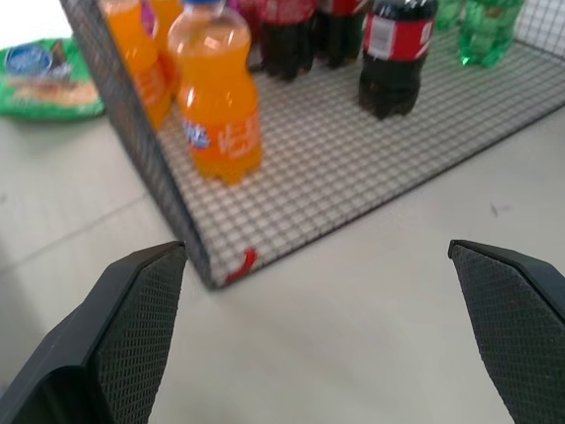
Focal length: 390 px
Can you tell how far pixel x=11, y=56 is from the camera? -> 0.476 m
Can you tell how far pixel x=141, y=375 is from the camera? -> 0.072 m
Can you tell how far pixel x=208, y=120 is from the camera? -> 0.293 m
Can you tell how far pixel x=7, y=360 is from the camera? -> 0.243 m
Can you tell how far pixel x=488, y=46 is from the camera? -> 0.439 m
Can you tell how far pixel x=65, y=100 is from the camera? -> 0.420 m
